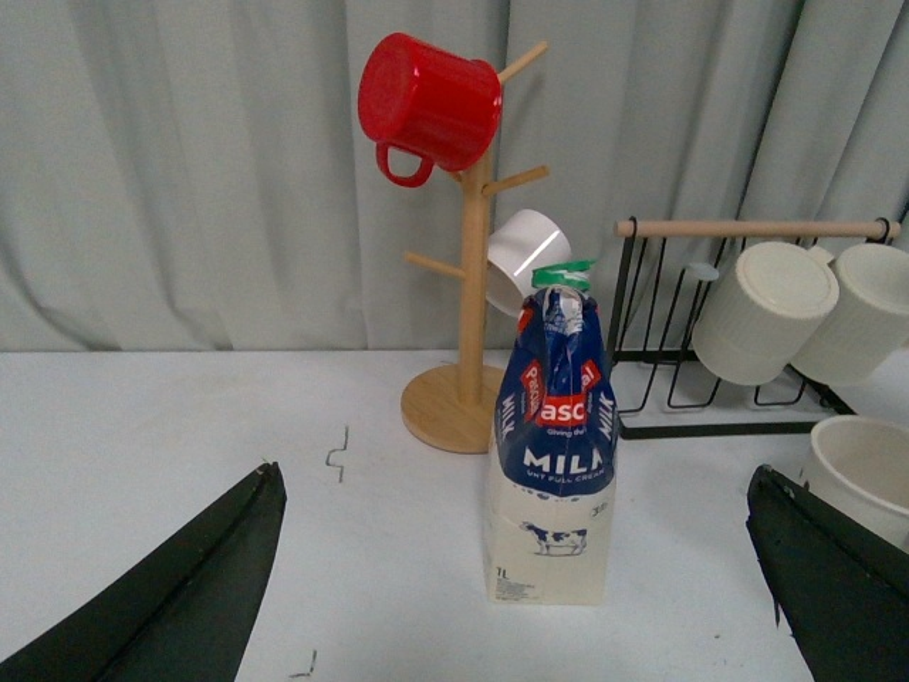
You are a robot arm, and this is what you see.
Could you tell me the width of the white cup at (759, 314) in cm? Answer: About 7.4 centimeters across.
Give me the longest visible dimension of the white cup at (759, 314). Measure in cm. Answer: It's 12.2 centimeters long.
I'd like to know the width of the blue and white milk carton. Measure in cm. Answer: Best guess: 6.9 centimeters.
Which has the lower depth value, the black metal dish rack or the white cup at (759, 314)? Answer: Looks like the white cup.
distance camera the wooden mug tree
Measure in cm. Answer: I'd say 51.4 centimeters.
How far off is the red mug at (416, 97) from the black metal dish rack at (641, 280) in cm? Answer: About 30.1 centimeters apart.
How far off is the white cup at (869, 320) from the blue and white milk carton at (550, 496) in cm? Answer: Straight line: 30.1 centimeters.
